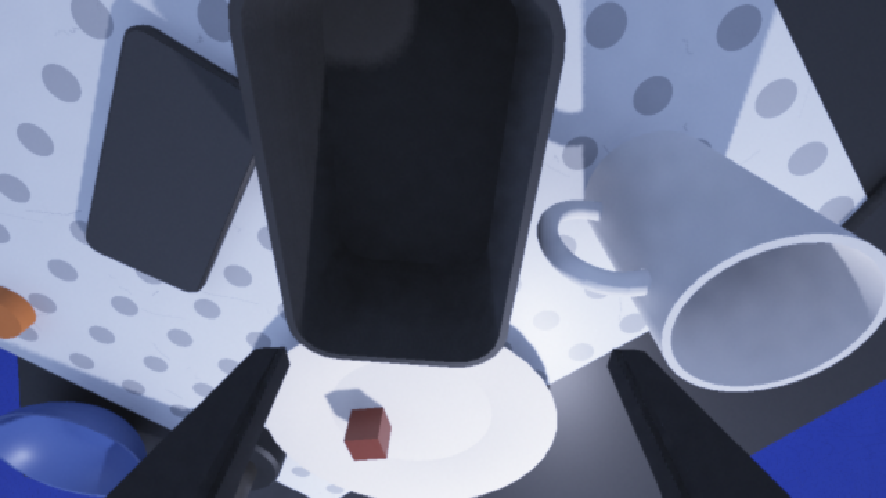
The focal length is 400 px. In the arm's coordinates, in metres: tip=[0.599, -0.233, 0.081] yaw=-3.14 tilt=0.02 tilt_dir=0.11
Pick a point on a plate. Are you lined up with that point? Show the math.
Plate: at (428, 421)
Where the gripper would land: (455, 143)
Gap right in the image ≈ -0.019 m
Gap up in the image ≈ -0.242 m
Image right, in the arm's axes = (cos(yaw), sin(yaw)) = (cos(-3.14), sin(-3.14)) = (-1.000, -0.002)
Image up, in the arm's axes = (-sin(yaw), cos(yaw)) = (0.002, -1.000)
Move = gap right · image right + gap up · image up = -0.019 · (-1.000, -0.002) + (-0.242) · (0.002, -1.000) = (0.019, 0.242) m
New position = tip + move = (0.599, -0.233) + (0.019, 0.242) = (0.618, 0.009) m
Distance to move = √(0.019² + 0.242²) = 0.243 m
Lined up (within 0.02 m)? 0.243 ≥ 0.02, so no
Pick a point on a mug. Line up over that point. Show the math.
Mug: at (703, 230)
Where the gripper would land: (455, 143)
Gap right in the image ≈ 0.087 m
Gap up in the image ≈ -0.002 m
Image right, in the arm's axes = (cos(yaw), sin(yaw)) = (cos(-3.14), sin(-3.14)) = (-1.000, -0.002)
Image up, in the arm's axes = (-sin(yaw), cos(yaw)) = (0.002, -1.000)
Move = gap right · image right + gap up · image up = 0.087 · (-1.000, -0.002) + (-0.002) · (0.002, -1.000) = (-0.087, 0.002) m
New position = tip + move = (0.599, -0.233) + (-0.087, 0.002) = (0.512, -0.231) m
Distance to move = √((-0.087)² + 0.002²) = 0.087 m
Lined up to begin with (within 0.02 m)? 0.087 ≥ 0.02, so no
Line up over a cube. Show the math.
Cube: at (368, 433)
Where the gripper would land: (455, 143)
Gap right in the image ≈ -0.064 m
Gap up in the image ≈ -0.226 m
Image right, in the arm's axes = (cos(yaw), sin(yaw)) = (cos(-3.14), sin(-3.14)) = (-1.000, -0.002)
Image up, in the arm's axes = (-sin(yaw), cos(yaw)) = (0.002, -1.000)
Move = gap right · image right + gap up · image up = -0.064 · (-1.000, -0.002) + (-0.226) · (0.002, -1.000) = (0.064, 0.226) m
New position = tip + move = (0.599, -0.233) + (0.064, 0.226) = (0.663, -0.007) m
Distance to move = √(0.064² + 0.226²) = 0.235 m
Lined up to begin with (within 0.02 m)? 0.235 ≥ 0.02, so no
